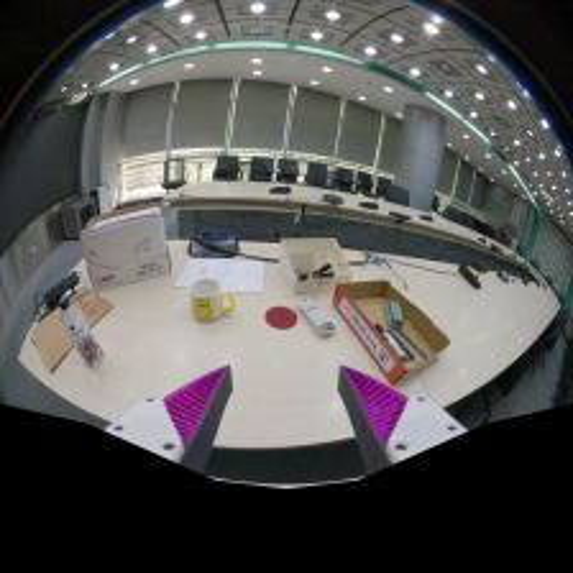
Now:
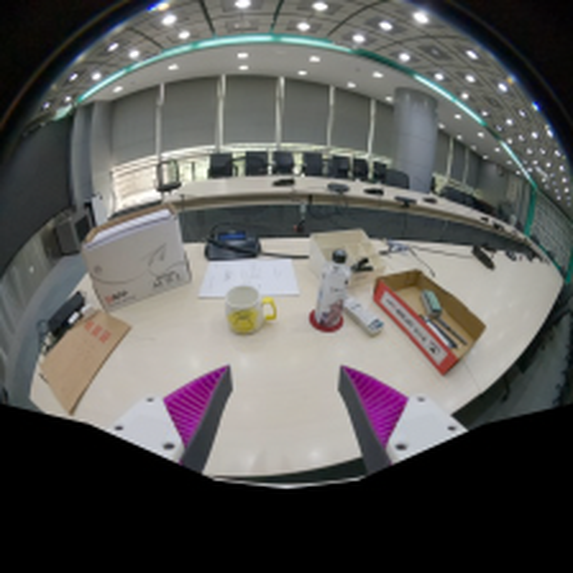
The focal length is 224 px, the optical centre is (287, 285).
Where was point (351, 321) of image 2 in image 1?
[305, 321]
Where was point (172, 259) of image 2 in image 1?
[155, 251]
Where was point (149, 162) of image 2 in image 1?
[157, 158]
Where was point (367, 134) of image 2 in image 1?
[374, 149]
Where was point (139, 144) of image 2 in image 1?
[149, 139]
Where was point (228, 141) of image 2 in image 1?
[237, 145]
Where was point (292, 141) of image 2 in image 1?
[299, 150]
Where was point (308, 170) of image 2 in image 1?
[309, 180]
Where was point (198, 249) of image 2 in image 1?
[183, 245]
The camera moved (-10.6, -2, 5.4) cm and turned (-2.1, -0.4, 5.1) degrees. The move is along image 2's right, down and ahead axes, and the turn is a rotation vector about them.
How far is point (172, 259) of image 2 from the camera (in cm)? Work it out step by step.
Match in image 1: (155, 251)
Lens distortion: too large to triangulate
Estimated depth ≈ 58.9 cm
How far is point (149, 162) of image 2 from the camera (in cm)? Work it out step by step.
Match in image 1: (157, 158)
Lens distortion: too large to triangulate
Estimated depth ≈ 369.5 cm
